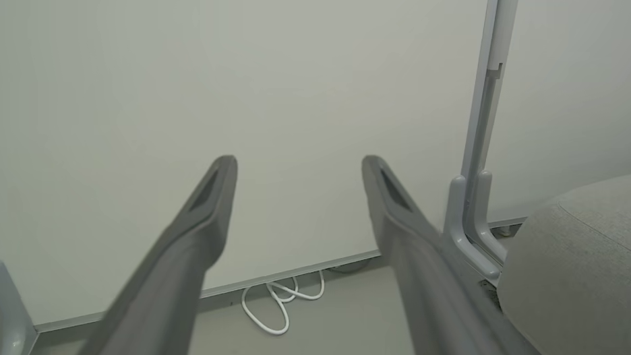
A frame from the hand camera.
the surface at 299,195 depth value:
26.9 inches
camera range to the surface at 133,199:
22.9 inches
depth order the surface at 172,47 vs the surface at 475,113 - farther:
The surface at 475,113
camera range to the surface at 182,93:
20.8 inches
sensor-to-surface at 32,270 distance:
23.0 inches
